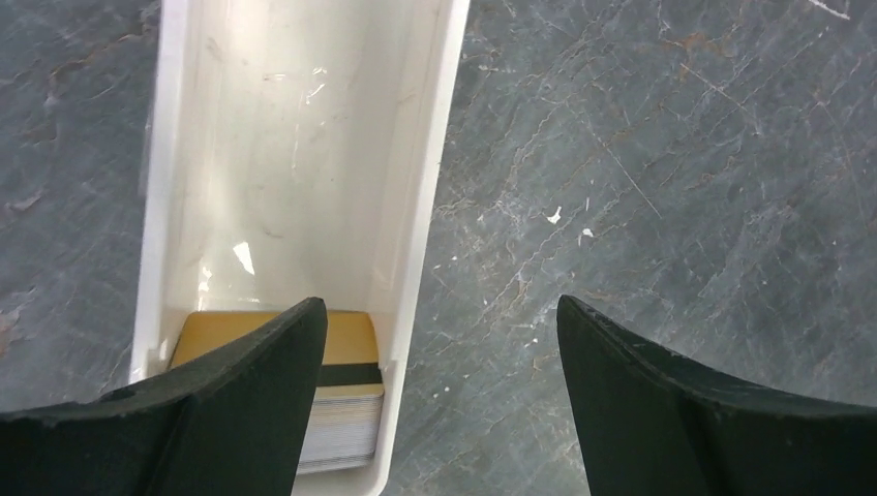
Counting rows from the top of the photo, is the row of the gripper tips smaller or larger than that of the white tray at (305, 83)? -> The row number is larger for the gripper tips.
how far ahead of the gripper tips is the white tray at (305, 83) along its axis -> About 0.107 metres, forward only.
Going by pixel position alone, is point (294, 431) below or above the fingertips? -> In the picture, point (294, 431) is below the fingertips.
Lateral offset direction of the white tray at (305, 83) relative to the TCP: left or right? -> Going by the photo, left.
